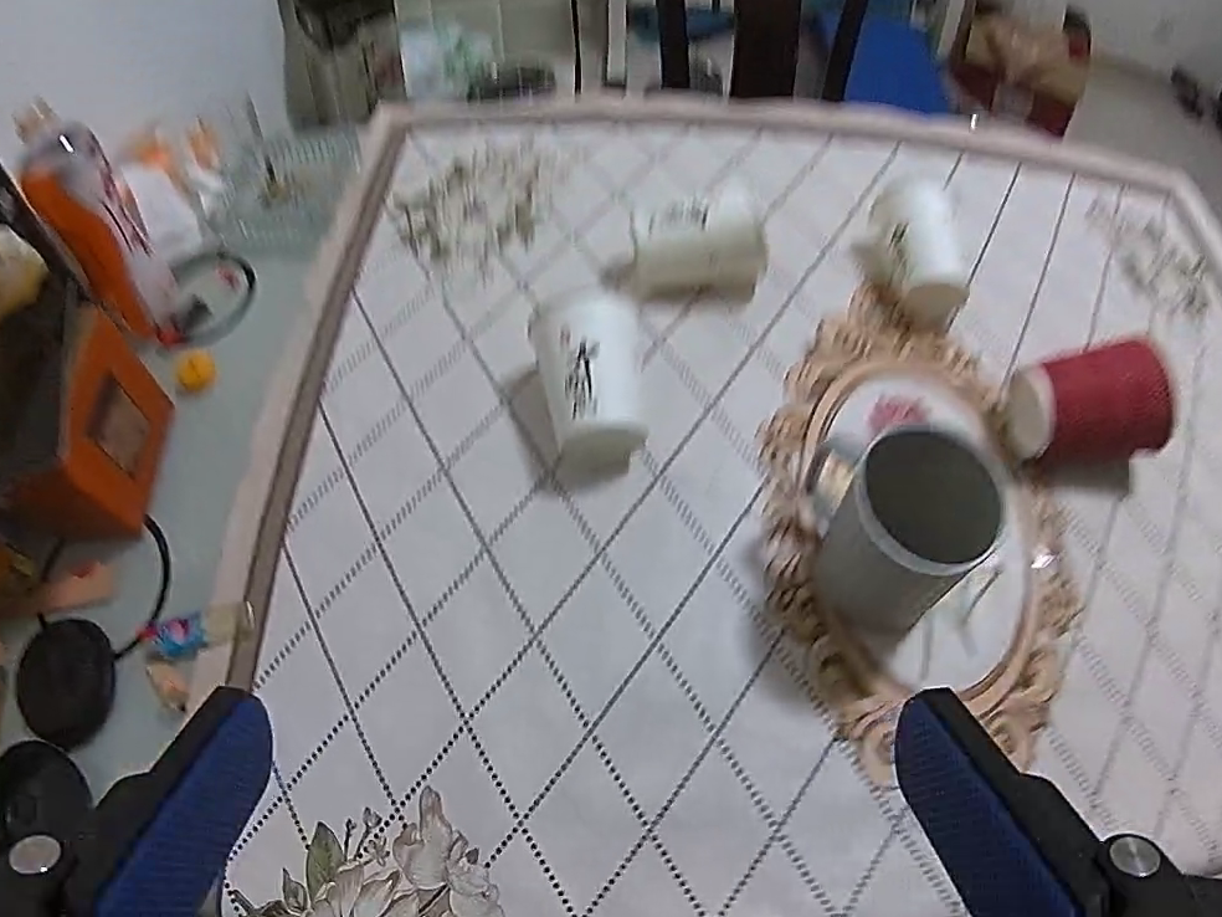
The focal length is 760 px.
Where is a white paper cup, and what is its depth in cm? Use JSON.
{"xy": [583, 337], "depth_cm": 45.4}
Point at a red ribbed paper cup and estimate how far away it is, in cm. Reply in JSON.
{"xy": [1100, 404], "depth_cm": 41.5}
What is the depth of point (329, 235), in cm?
60.6
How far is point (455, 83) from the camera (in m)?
1.167
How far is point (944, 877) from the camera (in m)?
0.341
